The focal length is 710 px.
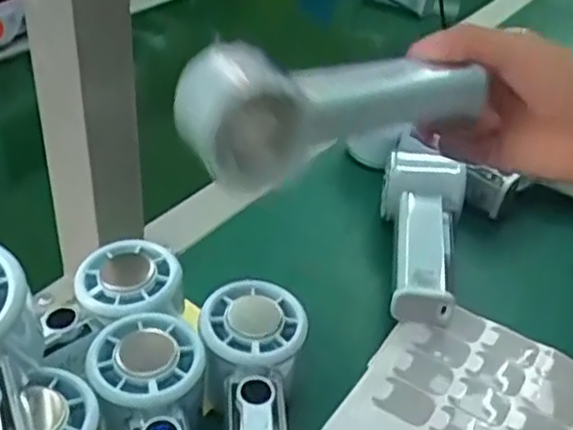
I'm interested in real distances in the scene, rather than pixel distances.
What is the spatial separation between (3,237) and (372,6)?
1.853 ft

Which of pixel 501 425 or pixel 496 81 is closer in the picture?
pixel 496 81

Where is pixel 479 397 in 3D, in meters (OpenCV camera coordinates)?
(0.115, 0.109, 0.417)

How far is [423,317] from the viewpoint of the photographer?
45.5 centimetres

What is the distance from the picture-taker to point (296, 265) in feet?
1.984

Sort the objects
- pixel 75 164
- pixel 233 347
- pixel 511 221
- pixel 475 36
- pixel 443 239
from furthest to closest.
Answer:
1. pixel 511 221
2. pixel 443 239
3. pixel 75 164
4. pixel 233 347
5. pixel 475 36

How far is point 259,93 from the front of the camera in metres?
0.329

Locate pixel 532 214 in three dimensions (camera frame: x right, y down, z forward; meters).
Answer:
(0.200, 0.000, 0.568)

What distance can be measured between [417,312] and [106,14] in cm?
25.6

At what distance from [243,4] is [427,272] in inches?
41.38

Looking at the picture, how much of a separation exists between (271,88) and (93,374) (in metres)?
0.162

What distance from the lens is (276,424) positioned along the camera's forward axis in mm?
350

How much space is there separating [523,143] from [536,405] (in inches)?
6.36

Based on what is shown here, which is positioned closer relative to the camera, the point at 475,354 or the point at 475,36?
the point at 475,36

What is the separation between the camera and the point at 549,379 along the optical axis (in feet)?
1.414

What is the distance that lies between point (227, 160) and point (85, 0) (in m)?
0.104

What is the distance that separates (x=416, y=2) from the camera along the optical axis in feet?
2.932

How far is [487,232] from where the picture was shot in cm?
57.5

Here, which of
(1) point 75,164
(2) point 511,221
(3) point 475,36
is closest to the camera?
(3) point 475,36

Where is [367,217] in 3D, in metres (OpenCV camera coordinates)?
(0.067, 0.002, 0.583)

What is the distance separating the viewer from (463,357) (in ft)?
1.437

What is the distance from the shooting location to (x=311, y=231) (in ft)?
1.899
